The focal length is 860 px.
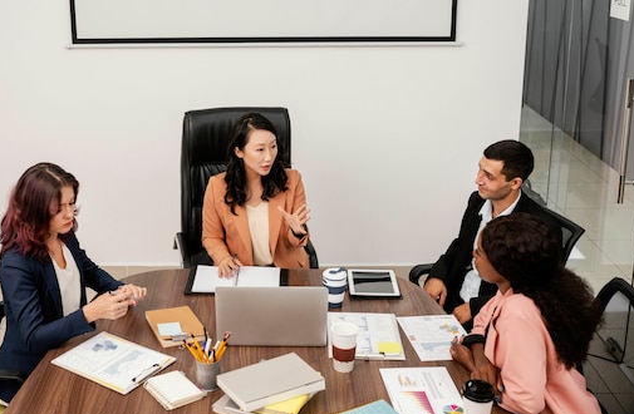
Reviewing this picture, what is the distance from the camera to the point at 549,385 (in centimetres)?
243

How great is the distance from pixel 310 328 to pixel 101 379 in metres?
0.65

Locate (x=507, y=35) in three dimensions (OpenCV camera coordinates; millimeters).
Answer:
(1031, -926, 4641)

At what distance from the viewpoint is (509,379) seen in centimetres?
235

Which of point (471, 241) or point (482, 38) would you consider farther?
point (482, 38)

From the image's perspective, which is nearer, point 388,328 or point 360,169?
point 388,328

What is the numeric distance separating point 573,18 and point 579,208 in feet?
3.22

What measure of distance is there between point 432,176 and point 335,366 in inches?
97.4

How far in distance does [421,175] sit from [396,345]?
2.27 meters

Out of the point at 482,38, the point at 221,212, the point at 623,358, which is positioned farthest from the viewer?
the point at 482,38

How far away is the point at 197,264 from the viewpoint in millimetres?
3703

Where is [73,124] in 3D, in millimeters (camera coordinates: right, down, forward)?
(-1339, -452, 4704)

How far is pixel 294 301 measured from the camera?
8.63 ft

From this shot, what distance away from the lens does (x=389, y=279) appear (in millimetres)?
3182

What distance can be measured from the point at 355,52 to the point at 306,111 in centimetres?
42

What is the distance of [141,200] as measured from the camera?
4.85 meters

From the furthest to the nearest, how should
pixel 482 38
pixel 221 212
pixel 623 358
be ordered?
pixel 482 38 > pixel 221 212 > pixel 623 358

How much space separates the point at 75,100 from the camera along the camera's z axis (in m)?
4.66

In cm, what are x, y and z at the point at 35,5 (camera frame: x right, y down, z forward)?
(-148, -106, 451)

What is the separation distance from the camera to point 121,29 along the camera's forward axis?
4.56 meters

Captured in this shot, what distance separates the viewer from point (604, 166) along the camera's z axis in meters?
4.04

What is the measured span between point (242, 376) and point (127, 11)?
2.75m

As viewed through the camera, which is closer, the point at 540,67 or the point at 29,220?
the point at 29,220
